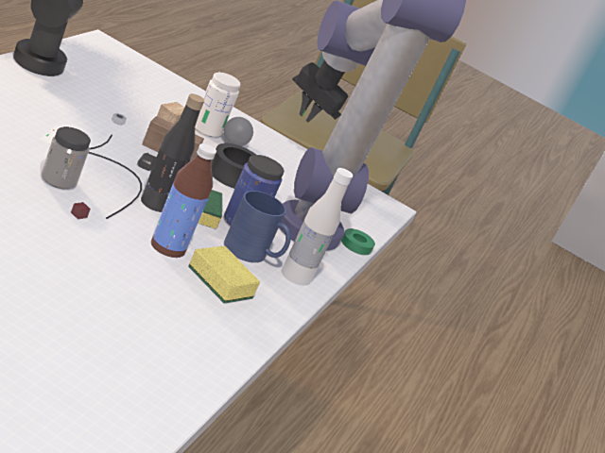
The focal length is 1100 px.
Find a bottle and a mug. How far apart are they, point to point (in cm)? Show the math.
Bottle: at (172, 155), depth ≈ 199.7 cm
Mug: at (256, 227), depth ≈ 199.1 cm
Gap in the image plane ≈ 20.2 cm
Depth gap = 199.7 - 199.1 = 0.6 cm
Total distance = √(gap in the image plane² + depth gap²) = √(20.2² + 0.6²) = 20.2 cm
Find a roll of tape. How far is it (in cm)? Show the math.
Position in the image: (358, 242)
Edge pixels: (344, 235), (373, 249)
Size in pixels = √((373 - 344)² + (249 - 235)²) = 32 px
Actual size ≈ 6.5 cm
Distance = focal length · actual size / size in pixels = 1100 · 6.5 / 32 = 223.4 cm
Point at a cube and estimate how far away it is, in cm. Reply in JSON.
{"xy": [80, 210], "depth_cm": 191.0}
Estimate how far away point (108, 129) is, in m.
2.261
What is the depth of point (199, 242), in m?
2.020
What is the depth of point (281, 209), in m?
2.038
